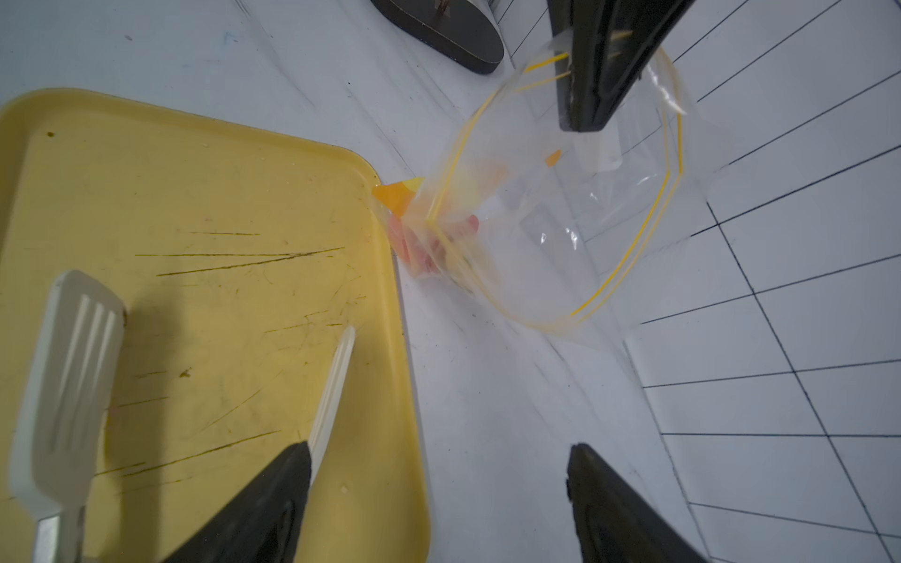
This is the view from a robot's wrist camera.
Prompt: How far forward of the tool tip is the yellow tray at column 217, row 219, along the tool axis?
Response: 15 centimeters

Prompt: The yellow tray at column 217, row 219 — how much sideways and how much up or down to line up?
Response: left by 15 centimeters / up by 3 centimeters

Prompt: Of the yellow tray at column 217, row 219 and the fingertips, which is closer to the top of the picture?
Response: the yellow tray at column 217, row 219

